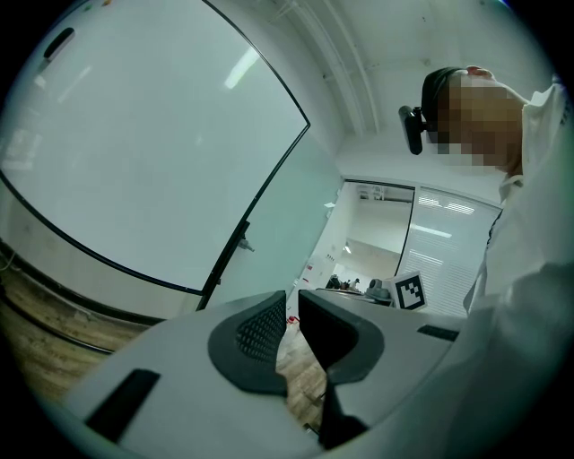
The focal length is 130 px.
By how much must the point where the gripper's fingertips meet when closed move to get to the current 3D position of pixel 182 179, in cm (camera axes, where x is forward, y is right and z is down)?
(22.3, -31.8, -19.5)

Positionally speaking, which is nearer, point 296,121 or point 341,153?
point 296,121

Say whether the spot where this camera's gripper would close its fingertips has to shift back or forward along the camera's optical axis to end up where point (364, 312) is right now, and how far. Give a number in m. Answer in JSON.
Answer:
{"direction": "back", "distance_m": 0.050}

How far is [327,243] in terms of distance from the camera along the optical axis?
189.4cm

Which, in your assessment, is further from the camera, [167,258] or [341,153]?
[341,153]

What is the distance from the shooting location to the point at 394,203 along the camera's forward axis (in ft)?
8.190

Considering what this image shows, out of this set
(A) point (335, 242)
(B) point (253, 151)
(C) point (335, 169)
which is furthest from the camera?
(A) point (335, 242)

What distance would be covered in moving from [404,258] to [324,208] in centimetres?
96.9

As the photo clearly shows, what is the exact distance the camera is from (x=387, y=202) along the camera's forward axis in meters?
2.574

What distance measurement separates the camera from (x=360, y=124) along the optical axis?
1.594 meters

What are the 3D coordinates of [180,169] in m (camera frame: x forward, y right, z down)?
(0.321, -0.312, -0.169)

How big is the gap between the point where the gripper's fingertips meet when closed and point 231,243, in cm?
44.2

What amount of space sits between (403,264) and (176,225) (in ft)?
4.819

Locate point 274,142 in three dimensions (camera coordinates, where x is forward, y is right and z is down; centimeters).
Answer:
(51.5, -5.0, -35.5)

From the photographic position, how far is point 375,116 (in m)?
1.433

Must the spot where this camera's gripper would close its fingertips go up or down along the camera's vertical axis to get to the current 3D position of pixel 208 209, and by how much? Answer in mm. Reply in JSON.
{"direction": "up", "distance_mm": 113}

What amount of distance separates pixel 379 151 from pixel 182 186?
214.4 cm

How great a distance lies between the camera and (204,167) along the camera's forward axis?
36.8 cm

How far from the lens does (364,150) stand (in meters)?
1.617

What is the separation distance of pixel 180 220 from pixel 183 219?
0.033 feet

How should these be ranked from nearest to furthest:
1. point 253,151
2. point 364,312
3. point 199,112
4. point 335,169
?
1. point 364,312
2. point 199,112
3. point 253,151
4. point 335,169

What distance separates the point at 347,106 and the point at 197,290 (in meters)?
2.544

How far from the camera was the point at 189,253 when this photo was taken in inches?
15.51

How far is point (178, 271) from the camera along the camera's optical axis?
37.4 centimetres

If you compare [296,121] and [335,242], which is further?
[335,242]

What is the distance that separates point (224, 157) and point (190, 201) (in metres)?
0.182

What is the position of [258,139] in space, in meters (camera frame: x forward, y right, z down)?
(0.464, -0.108, -0.340)
